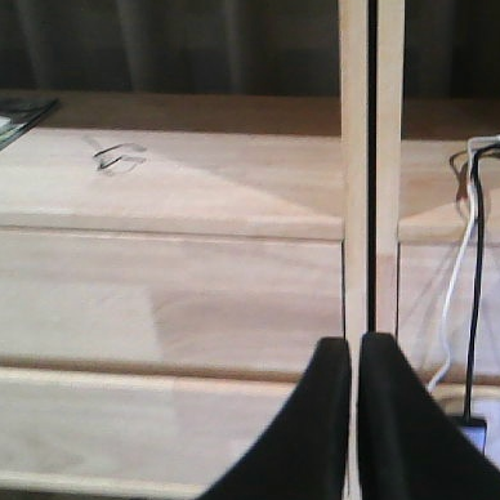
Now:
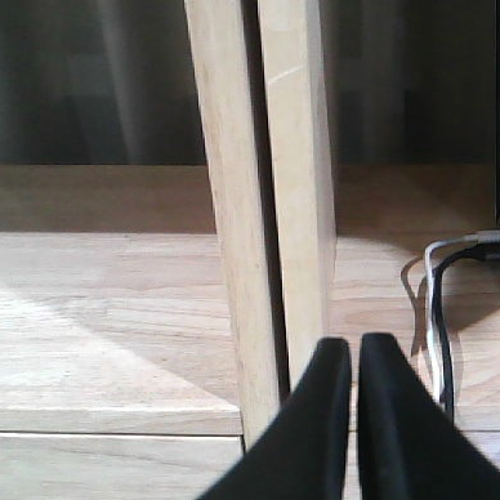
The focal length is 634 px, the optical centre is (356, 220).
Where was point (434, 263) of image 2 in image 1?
[474, 149]
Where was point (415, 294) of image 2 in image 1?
[459, 171]
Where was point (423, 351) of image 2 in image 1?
[464, 198]
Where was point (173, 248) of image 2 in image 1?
[283, 142]
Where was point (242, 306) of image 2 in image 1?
[352, 143]
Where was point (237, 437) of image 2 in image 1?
[339, 243]
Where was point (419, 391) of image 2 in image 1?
on the gripper
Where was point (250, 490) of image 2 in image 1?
on the gripper
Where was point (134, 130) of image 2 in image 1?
[237, 74]
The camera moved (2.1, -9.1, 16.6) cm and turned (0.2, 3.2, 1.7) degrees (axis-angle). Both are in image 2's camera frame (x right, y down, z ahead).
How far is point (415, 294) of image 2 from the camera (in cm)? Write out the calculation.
Match in image 1: (459, 171)
Lens distortion: small
Without the rotation = (459, 171) rotated by (-0.2, -3.2, -1.7) degrees = (421, 171)
Shift in y = 171 − 294 = -123 px
Pixels from centre = 171 − 220 = -49 px
Depth = (focal length × move down − pixels from centre × move ahead) ÷ shift = (634 × (-9.1) − (-49) × 16.6) ÷ (-123) = (-5769.4 − (-813.4)) ÷ (-123) = -4956 ÷ (-123) = 40.3 cm
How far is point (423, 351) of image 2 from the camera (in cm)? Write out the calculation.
Match in image 1: (464, 198)
Lens distortion: small
Without the rotation = (464, 198) rotated by (-0.2, -3.2, -1.7) degrees = (427, 198)
Shift in y = 198 − 351 = -153 px
Pixels from centre = 198 − 220 = -22 px
Depth = (focal length × move down − pixels from centre × move ahead) ÷ shift = (634 × (-9.1) − (-22) × 16.6) ÷ (-153) = (-5769.4 − (-365.2)) ÷ (-153) = -5404.2 ÷ (-153) = 35.3 cm
